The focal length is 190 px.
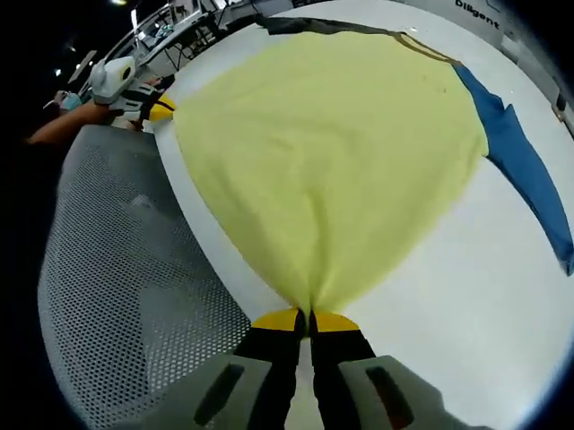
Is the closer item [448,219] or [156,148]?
[448,219]

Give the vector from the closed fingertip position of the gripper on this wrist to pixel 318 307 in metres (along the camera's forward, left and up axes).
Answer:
(-0.011, -0.003, 0.000)

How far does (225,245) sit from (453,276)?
0.18 meters

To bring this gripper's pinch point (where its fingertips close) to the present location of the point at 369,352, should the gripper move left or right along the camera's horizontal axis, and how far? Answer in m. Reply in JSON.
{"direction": "right", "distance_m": 0.019}

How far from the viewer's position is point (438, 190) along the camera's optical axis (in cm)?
11.4

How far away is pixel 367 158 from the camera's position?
0.13 m

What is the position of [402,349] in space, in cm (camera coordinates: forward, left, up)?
(9.6, -7.3, -8.8)

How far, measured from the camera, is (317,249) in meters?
0.13

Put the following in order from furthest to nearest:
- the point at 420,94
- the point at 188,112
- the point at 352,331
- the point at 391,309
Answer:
the point at 188,112 → the point at 420,94 → the point at 391,309 → the point at 352,331

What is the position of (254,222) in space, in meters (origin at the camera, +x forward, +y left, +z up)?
(0.145, 0.034, 0.002)

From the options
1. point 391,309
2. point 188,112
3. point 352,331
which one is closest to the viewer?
point 352,331

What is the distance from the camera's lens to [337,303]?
0.382ft

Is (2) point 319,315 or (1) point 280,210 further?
(1) point 280,210

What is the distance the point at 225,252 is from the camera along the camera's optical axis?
0.482 ft

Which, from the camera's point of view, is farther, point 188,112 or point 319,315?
point 188,112

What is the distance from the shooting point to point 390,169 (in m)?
0.13

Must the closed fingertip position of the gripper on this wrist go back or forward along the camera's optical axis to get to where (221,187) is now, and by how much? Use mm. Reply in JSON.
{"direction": "forward", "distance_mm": 36}

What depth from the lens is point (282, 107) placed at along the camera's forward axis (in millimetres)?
170

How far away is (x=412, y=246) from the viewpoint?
0.11 metres

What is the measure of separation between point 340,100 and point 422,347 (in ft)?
0.74

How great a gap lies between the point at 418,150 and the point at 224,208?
0.17m

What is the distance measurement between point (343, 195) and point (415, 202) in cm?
5.5

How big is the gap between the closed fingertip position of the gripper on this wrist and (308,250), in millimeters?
38

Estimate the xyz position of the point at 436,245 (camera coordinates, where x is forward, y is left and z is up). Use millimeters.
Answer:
(108, -98, -14)

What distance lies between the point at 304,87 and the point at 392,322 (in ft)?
0.78

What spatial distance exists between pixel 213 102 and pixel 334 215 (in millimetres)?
235

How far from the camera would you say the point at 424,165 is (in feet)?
0.40
